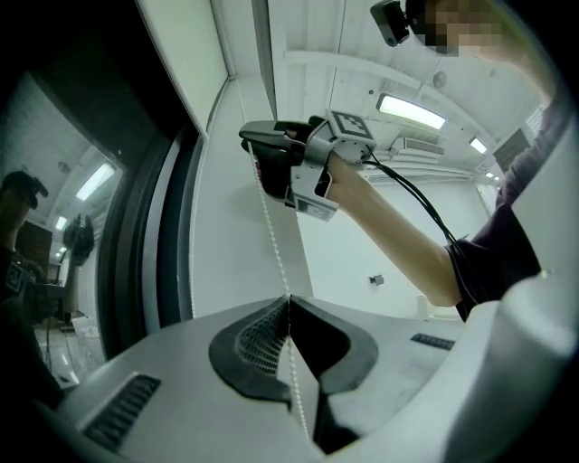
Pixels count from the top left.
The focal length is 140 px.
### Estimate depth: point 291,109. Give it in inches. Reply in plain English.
Point 291,109 is at a depth of 52.3 inches.

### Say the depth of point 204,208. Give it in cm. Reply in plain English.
From the viewpoint of this photo, point 204,208 is 29.4 centimetres away.

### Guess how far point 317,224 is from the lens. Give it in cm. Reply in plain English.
In camera coordinates, point 317,224 has a depth of 200.8 centimetres.

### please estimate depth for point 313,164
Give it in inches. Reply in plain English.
Point 313,164 is at a depth of 5.9 inches.

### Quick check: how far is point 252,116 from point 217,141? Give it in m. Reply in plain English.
Going straight from point 252,116 to point 217,141 covers 0.164 metres.

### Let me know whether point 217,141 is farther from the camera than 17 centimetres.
yes

